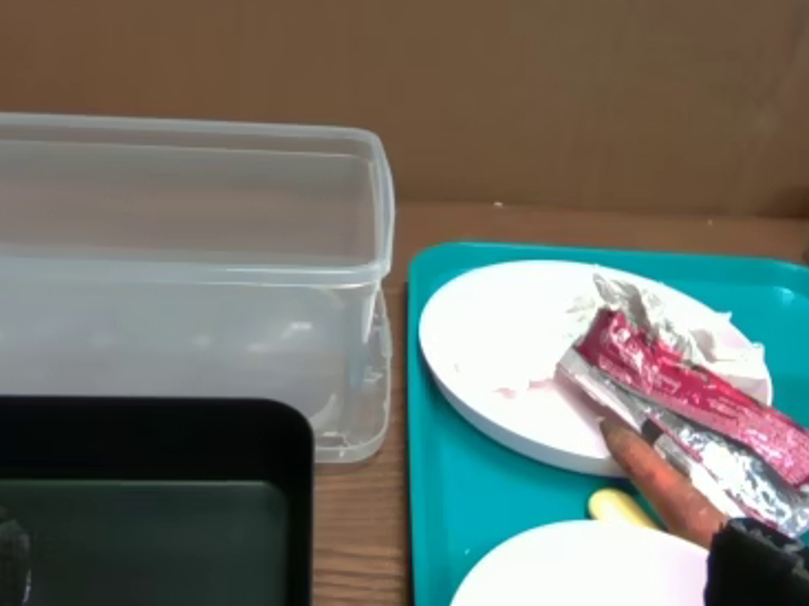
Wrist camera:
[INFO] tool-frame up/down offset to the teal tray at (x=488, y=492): Down by 149 millimetres
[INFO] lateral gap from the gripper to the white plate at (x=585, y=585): Right by 74 millimetres
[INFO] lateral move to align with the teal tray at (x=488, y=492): Right by 53 millimetres
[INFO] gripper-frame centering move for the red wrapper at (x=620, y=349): Right by 122 millimetres and down by 105 millimetres
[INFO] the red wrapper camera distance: 348 millimetres
